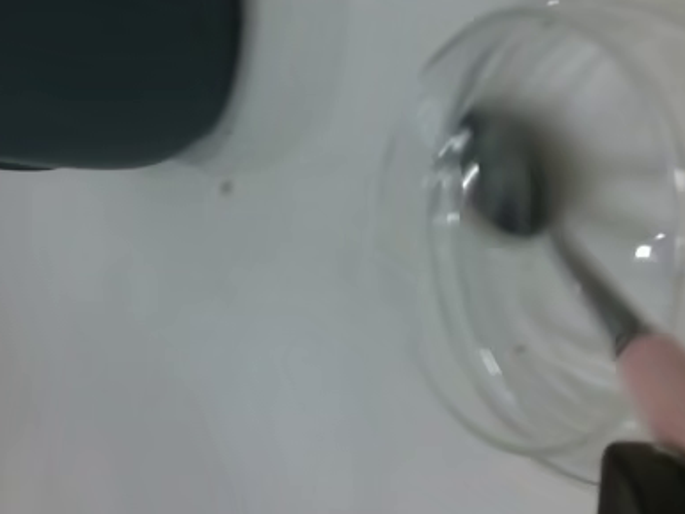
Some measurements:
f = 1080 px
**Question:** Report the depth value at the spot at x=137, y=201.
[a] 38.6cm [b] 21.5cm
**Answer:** [a] 38.6cm

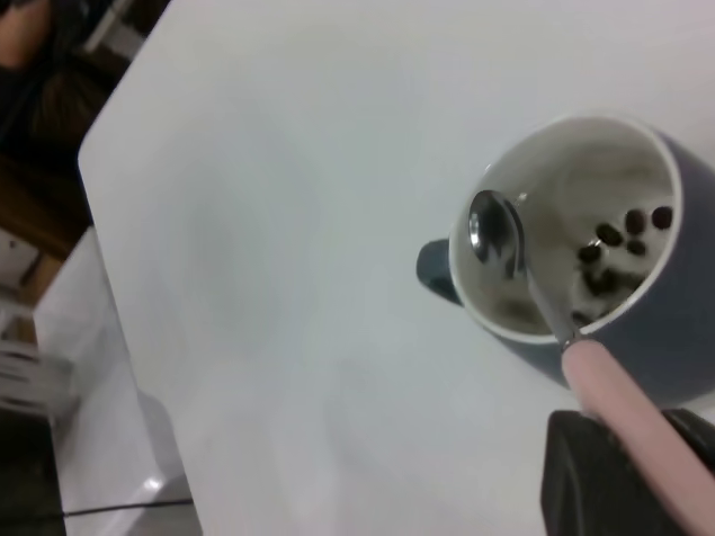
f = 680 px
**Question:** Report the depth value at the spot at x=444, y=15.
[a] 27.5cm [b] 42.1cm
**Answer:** [b] 42.1cm

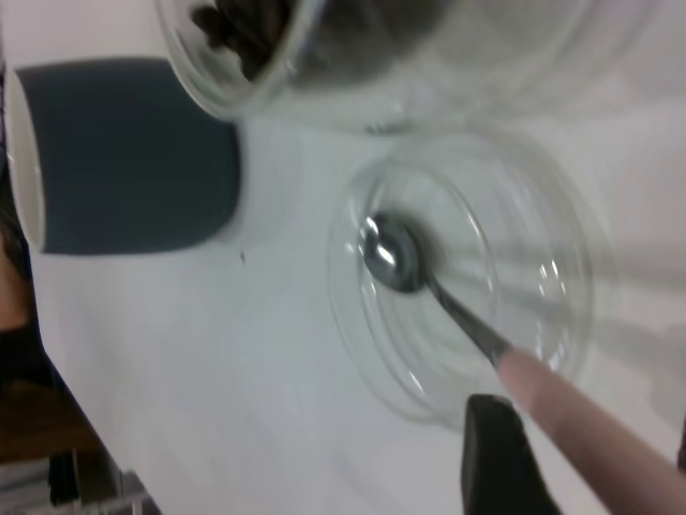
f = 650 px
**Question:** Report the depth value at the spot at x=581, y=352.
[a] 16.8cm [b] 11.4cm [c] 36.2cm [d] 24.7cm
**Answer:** [a] 16.8cm

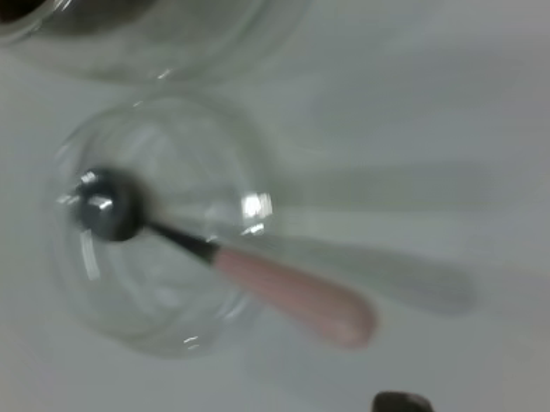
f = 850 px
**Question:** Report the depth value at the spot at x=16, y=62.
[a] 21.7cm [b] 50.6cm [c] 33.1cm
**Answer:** [c] 33.1cm

